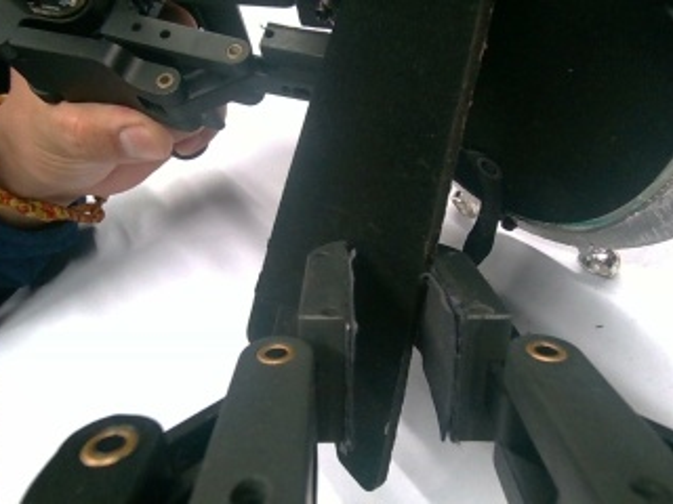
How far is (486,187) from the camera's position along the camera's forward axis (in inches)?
5.47

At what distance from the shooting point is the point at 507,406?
68mm

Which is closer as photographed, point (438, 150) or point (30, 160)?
point (438, 150)

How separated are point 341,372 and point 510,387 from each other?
0.025 m

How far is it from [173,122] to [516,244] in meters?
0.136

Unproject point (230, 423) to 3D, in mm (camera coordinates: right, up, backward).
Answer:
(-12, -20, -54)

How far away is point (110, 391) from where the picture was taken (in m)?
0.210

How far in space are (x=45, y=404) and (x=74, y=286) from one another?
75mm

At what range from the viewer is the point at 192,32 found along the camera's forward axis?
147 millimetres

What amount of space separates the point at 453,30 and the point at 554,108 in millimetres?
56

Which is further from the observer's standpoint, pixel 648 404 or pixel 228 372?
pixel 228 372

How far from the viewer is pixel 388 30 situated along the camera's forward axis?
93 millimetres

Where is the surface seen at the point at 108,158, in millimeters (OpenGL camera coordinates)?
(-93, 38, -188)

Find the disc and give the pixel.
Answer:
[583,95]

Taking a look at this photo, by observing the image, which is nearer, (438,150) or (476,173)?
(438,150)

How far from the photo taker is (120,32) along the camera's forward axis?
0.148 metres

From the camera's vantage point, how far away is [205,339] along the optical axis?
208 mm

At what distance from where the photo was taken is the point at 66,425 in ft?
0.683
